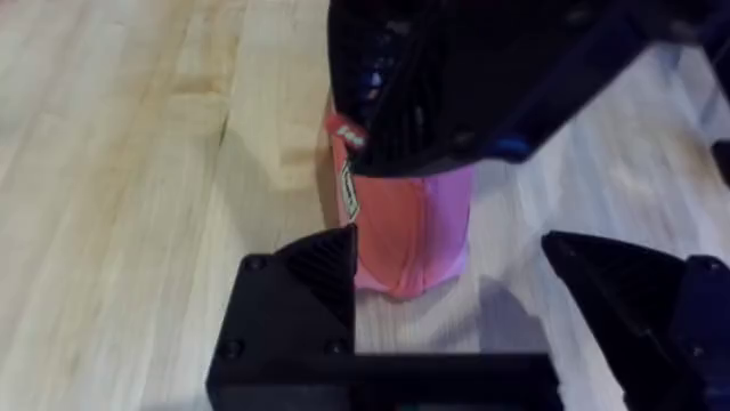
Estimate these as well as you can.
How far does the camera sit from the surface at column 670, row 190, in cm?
Approximately 33.5 centimetres.
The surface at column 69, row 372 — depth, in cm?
Approximately 23.0 centimetres.
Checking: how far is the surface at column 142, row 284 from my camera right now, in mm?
Approximately 257 millimetres.
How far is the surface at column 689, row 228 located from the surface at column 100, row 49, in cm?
Approximately 49.1 centimetres.
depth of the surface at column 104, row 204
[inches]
Approximately 11.0 inches.
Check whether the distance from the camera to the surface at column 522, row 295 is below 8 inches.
No.
